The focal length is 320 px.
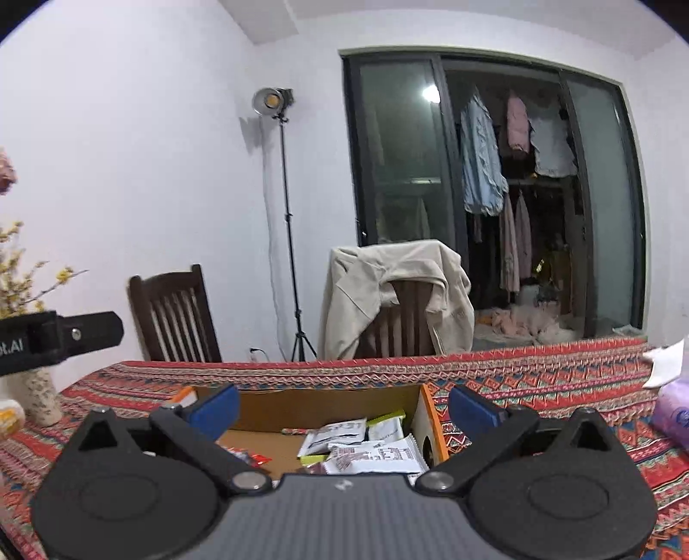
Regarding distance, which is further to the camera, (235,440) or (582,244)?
(582,244)

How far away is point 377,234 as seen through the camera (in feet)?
6.582

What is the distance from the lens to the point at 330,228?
1.856 metres

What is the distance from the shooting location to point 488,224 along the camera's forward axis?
297.4 cm

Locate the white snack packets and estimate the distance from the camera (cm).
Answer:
(370, 457), 25.1 cm

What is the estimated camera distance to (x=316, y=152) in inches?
69.59

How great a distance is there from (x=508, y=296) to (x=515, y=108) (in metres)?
1.956

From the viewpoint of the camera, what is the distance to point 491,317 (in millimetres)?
3198

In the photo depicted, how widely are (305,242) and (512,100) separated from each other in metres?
2.151

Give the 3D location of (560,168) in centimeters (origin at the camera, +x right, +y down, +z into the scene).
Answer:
(200.6, -133.1, 228.3)

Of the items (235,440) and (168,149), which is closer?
(235,440)

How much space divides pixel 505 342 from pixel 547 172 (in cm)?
167.0

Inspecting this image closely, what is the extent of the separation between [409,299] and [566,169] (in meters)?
2.483

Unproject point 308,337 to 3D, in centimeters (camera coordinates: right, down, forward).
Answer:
(-22.9, 16.5, 195.3)

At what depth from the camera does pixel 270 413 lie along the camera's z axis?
0.418 metres

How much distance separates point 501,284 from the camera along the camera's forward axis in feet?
9.841

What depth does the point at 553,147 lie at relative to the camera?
7.301ft

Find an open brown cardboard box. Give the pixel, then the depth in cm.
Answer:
(327, 405), 40.6 cm

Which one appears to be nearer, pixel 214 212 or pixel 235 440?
pixel 235 440
